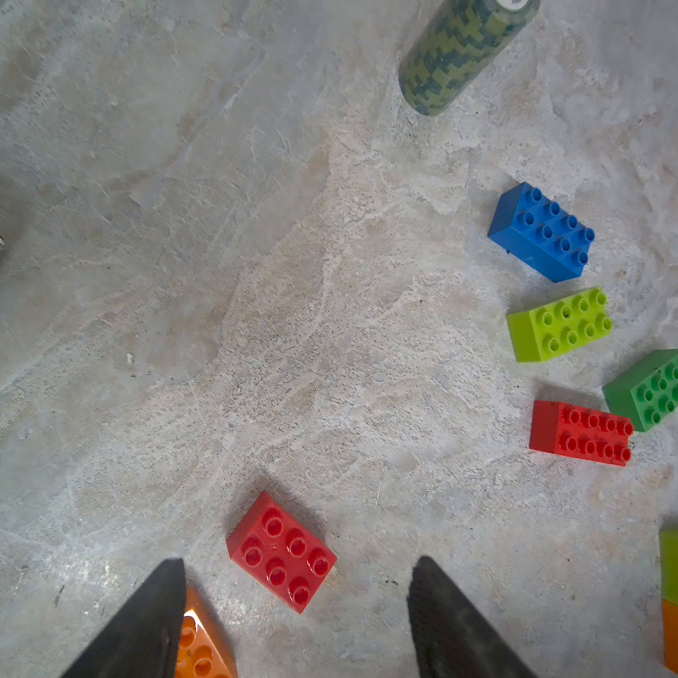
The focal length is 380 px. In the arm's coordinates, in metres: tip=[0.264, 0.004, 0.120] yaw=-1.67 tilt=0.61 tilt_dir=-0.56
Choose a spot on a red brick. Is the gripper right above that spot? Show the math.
Red brick: pixel (281, 552)
Going straight down, the gripper lands at: (236, 472)
Error right in the image ≈ 0.019 m
Error up in the image ≈ -0.033 m
Image right, in the arm's axes = (cos(yaw), sin(yaw)) = (cos(-1.67), sin(-1.67)) = (-0.099, -0.995)
Image up, in the arm's axes = (-sin(yaw), cos(yaw)) = (0.995, -0.099)
Move = error right * image right + error up * image up = 0.019 * (-0.099, -0.995) + (-0.033) * (0.995, -0.099) = (-0.035, -0.016) m
Target = tip + move = (0.264, 0.004) + (-0.035, -0.016) = (0.229, -0.012) m
Length of the move = sqrt((-0.035)^2 + (-0.016)^2) = 0.038 m
Lined up (within 0.02 m)? 0.038 >= 0.02, so no
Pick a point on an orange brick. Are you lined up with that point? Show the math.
Orange brick: pixel (199, 645)
Going straight down, the gripper lands at: (236, 472)
Error right in the image ≈ -0.018 m
Error up in the image ≈ -0.068 m
Image right, in the arm's axes = (cos(yaw), sin(yaw)) = (cos(-1.67), sin(-1.67)) = (-0.099, -0.995)
Image up, in the arm's axes = (-sin(yaw), cos(yaw)) = (0.995, -0.099)
Move = error right * image right + error up * image up = -0.018 * (-0.099, -0.995) + (-0.068) * (0.995, -0.099) = (-0.066, 0.025) m
Target = tip + move = (0.264, 0.004) + (-0.066, 0.025) = (0.198, 0.029) m
Length of the move = sqrt((-0.066)^2 + 0.025^2) = 0.071 m
Lined up (within 0.02 m)? 0.071 >= 0.02, so no
